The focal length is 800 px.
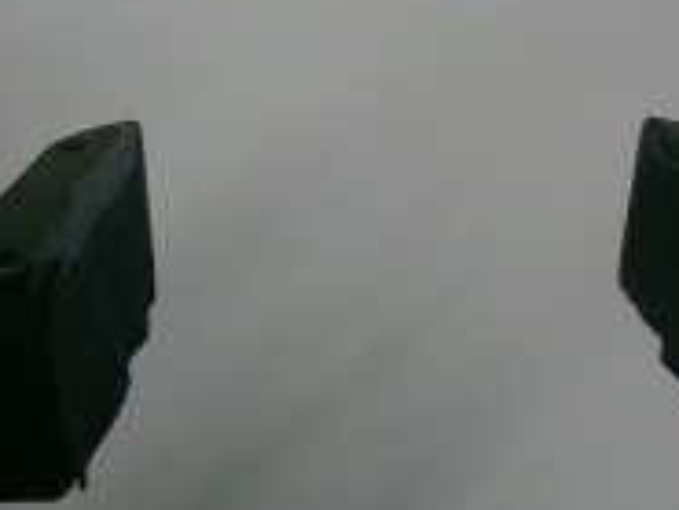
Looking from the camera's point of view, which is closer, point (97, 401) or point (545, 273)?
point (97, 401)

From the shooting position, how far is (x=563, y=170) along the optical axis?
0.743 ft

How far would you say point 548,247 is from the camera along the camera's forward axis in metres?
0.21

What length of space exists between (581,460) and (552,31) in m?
0.13

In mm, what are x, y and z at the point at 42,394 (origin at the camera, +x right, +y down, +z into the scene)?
(-28, 13, 76)

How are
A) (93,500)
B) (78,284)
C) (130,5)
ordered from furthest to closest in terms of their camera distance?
(130,5)
(93,500)
(78,284)

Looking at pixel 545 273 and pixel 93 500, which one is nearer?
pixel 93 500

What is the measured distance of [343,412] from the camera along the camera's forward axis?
0.617ft

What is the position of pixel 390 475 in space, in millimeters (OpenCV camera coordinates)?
(12, 50, 183)

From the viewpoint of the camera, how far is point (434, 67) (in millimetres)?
236

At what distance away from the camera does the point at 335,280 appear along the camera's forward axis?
20.2cm

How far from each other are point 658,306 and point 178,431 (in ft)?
0.38

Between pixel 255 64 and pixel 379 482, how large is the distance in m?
0.12

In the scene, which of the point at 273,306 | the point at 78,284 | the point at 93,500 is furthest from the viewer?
the point at 273,306

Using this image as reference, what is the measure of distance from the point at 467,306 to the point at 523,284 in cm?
1.7

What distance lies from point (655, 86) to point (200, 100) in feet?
0.46

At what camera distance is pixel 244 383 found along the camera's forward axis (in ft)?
0.62

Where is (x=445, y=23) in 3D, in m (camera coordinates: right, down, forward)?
(0.033, -0.072, 0.245)

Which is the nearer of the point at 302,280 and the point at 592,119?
the point at 302,280

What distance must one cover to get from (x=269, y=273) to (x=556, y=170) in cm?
8.8

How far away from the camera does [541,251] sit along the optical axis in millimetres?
214

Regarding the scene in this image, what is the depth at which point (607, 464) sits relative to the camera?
191mm

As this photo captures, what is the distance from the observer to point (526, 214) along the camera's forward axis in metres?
0.22
